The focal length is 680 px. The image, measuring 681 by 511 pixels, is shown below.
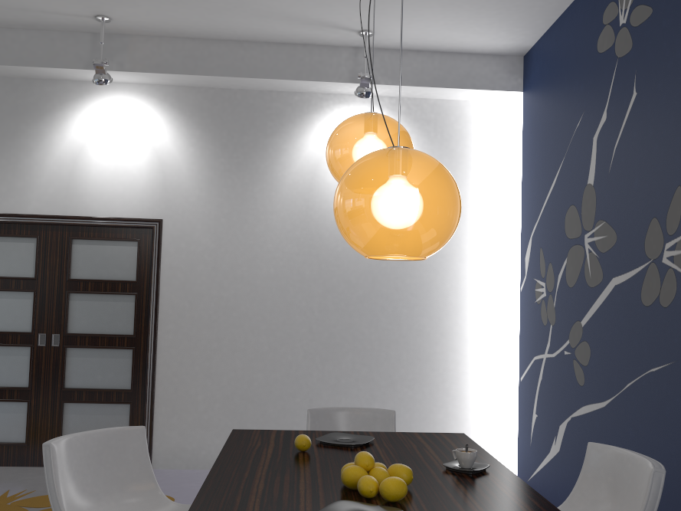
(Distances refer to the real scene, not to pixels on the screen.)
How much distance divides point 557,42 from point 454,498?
12.4ft

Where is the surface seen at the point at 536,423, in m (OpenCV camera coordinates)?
(1.46, 1.25, 5.03)

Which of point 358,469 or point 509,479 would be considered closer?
point 358,469

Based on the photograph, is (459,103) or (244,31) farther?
(459,103)

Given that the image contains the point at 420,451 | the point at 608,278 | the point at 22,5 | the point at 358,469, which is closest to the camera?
the point at 358,469

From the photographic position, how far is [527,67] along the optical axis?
5.56 meters

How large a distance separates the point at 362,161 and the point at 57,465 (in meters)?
1.88

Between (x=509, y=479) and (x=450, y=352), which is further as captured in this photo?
(x=450, y=352)

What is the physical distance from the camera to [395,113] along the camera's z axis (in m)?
5.88

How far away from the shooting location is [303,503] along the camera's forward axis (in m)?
2.07

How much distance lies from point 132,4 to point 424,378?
12.1 feet

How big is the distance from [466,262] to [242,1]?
2753 mm

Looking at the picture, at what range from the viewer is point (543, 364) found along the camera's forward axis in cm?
494

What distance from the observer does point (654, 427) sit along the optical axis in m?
3.36

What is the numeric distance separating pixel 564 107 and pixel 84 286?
4007 mm

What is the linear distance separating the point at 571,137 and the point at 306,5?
206 centimetres

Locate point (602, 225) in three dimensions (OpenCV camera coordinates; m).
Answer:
(1.57, -0.18, 4.04)

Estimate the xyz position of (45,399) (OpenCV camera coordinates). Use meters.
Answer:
(-2.42, 1.18, 5.57)

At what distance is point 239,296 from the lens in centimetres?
570

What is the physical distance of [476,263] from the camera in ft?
19.1

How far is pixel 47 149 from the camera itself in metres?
5.69

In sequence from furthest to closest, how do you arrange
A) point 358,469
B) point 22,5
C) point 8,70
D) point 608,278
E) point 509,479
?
point 8,70
point 22,5
point 608,278
point 509,479
point 358,469

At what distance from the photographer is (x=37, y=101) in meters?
5.72
